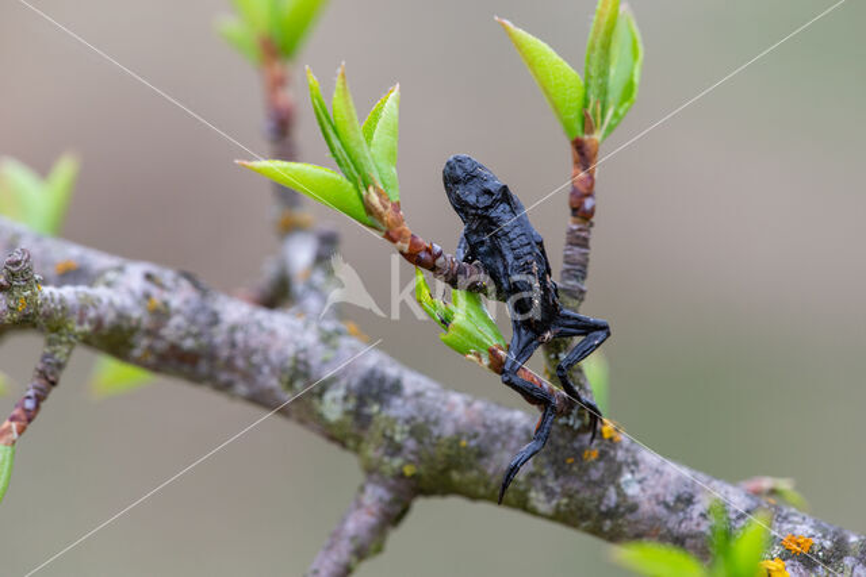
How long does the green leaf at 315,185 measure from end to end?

1.1 in

